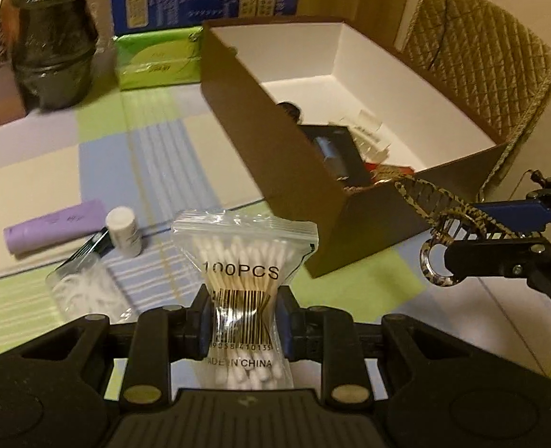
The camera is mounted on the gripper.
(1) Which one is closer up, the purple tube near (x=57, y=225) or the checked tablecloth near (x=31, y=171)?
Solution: The purple tube.
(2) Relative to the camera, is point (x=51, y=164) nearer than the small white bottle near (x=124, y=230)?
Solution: No.
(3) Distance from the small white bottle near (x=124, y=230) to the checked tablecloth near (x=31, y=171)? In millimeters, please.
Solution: 196 millimeters.
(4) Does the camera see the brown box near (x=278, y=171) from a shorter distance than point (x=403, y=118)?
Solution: Yes.
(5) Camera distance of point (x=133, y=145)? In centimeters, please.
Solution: 41.4 centimeters.
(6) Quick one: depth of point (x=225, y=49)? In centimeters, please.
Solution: 36.6 centimeters.
